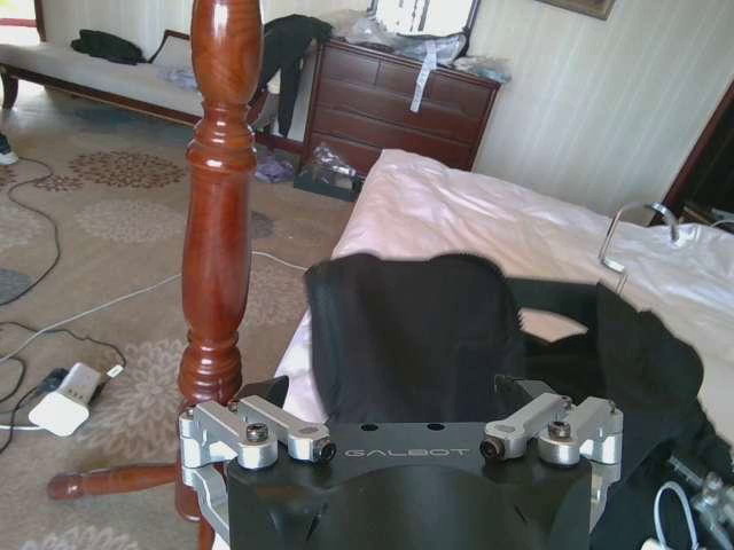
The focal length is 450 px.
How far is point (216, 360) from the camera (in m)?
0.72
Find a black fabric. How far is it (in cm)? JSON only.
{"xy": [289, 34], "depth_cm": 253.2}
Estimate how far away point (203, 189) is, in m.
0.58
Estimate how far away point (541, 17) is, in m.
3.06
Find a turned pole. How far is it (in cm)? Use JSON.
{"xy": [225, 25], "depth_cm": 48.6}
